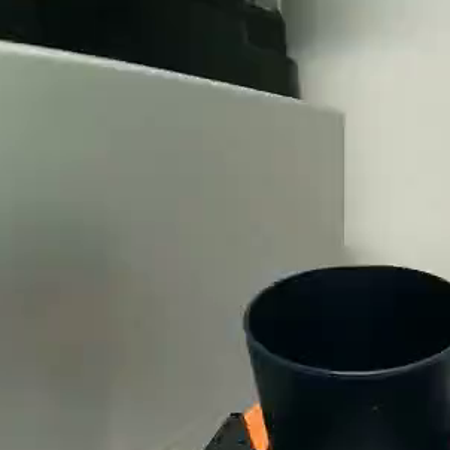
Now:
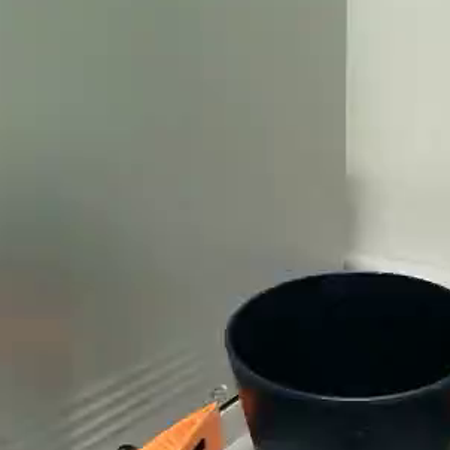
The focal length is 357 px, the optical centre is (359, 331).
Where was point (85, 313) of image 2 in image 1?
[121, 405]
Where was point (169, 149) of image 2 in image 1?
[196, 263]
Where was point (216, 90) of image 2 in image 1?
[237, 209]
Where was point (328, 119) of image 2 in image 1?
[330, 213]
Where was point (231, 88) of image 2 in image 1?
[249, 206]
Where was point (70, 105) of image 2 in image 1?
[121, 244]
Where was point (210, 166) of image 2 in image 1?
[230, 269]
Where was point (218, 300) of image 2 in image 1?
[231, 377]
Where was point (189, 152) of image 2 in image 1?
[213, 262]
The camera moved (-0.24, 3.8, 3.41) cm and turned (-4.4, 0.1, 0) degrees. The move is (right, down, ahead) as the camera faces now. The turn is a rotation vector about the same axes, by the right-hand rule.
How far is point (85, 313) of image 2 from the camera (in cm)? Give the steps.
Match in image 1: (121, 405)
Lens distortion: small
Corrected for the turn = (121, 405) rotated by (4.4, -0.1, 0) degrees = (123, 377)
Shift in y = 377 - 313 = 64 px
Pixels from centre = 377 - 331 = 46 px
Depth = (focal length × move down - pixels from centre × move ahead) / shift = (357 × 3.8 - 46 × 3.41) / 64 = (1356.6 - 156.86) / 64 = 1199.74 / 64 = 18.7 cm
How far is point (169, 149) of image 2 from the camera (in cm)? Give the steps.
Match in image 1: (196, 263)
Lens distortion: small
Corrected for the turn = (196, 263) rotated by (4.4, -0.1, 0) degrees = (192, 234)
Shift in y = 234 - 149 = 85 px
Pixels from centre = 234 - 331 = -97 px
Depth = (focal length × move down - pixels from centre × move ahead) / shift = (357 × 3.8 - (-97) × 3.41) / 85 = (1356.6 - (-330.77)) / 85 = 1687.37 / 85 = 19.9 cm
